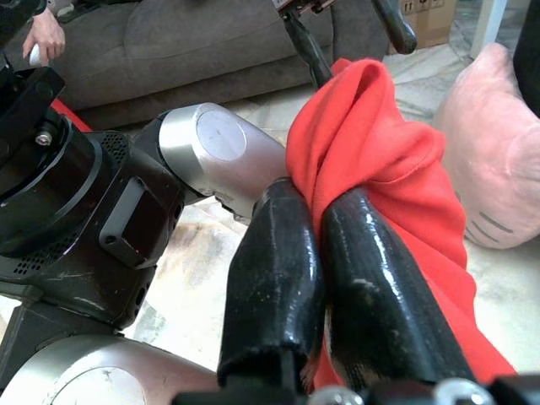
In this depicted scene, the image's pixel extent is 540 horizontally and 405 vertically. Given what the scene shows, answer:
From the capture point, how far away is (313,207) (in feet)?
0.225

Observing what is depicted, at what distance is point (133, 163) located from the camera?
0.640 feet

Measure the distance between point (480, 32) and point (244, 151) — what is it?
118.9cm

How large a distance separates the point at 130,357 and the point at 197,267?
0.773 metres

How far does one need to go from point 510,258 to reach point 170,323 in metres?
0.832

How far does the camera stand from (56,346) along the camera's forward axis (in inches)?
6.63

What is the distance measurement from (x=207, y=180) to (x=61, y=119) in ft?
0.411

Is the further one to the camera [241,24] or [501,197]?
[241,24]

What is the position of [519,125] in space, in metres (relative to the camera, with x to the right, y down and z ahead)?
(0.510, -0.151, 0.700)

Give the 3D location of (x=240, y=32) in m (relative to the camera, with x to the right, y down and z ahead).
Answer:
(-0.089, -0.492, 1.011)

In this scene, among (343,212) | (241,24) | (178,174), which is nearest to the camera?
(343,212)

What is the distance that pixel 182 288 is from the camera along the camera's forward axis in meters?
0.899

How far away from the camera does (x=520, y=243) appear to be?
0.728 metres

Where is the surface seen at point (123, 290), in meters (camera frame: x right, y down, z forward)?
(-0.080, 0.050, 0.186)

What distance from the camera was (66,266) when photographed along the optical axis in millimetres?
161

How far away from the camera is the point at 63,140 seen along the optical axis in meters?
0.162

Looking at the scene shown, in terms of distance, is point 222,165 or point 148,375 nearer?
point 148,375

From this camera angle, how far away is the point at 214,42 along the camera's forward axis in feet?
3.385

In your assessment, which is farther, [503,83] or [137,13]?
[137,13]

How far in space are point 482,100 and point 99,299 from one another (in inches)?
34.90

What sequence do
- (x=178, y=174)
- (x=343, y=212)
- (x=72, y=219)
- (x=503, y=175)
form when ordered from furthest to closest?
(x=503, y=175) > (x=178, y=174) > (x=72, y=219) > (x=343, y=212)

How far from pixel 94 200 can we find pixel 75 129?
3.7cm

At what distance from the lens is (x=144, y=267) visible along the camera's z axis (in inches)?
7.65
